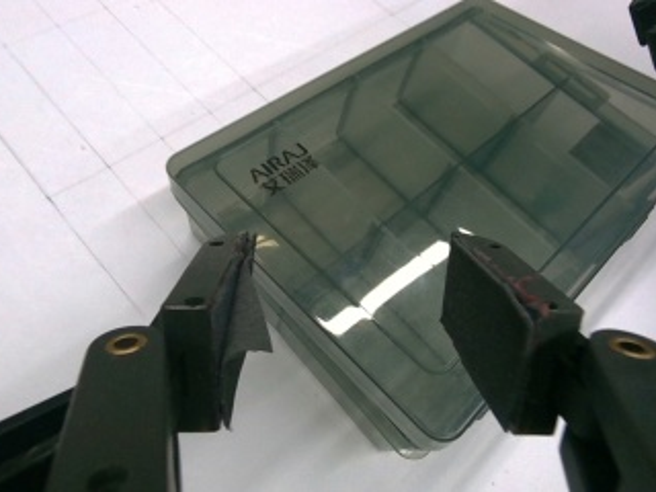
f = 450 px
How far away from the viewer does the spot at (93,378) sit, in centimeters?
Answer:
6.0 centimeters.
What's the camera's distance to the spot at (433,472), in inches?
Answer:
6.8 inches.
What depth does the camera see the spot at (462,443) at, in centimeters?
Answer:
18.0 centimeters.
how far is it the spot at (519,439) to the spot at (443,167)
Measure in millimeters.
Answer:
117 millimeters.
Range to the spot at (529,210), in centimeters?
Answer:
19.0 centimeters.
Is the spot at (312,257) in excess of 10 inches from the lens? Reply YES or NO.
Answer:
NO.
